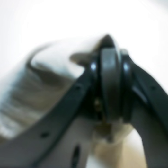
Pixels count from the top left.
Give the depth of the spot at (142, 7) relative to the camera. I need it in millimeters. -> 322 millimeters or so.
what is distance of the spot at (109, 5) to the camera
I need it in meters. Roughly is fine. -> 0.32 meters, roughly.
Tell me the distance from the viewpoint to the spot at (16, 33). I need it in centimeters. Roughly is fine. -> That's 30 centimeters.
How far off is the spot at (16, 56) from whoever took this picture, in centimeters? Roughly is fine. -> 29 centimeters.
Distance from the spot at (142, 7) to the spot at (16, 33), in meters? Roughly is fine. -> That's roughly 0.23 meters.
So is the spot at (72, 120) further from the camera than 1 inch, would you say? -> yes
